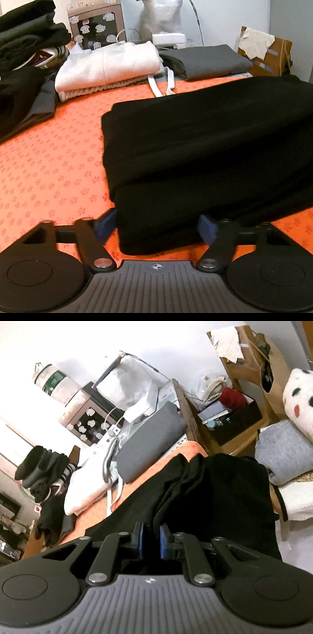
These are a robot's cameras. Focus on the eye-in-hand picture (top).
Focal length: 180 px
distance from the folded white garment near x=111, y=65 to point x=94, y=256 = 41.8 centimeters.
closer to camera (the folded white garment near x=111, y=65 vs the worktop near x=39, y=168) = The worktop.
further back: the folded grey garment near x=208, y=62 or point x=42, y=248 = The folded grey garment near x=208, y=62.
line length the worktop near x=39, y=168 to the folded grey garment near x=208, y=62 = 46.8 centimeters.
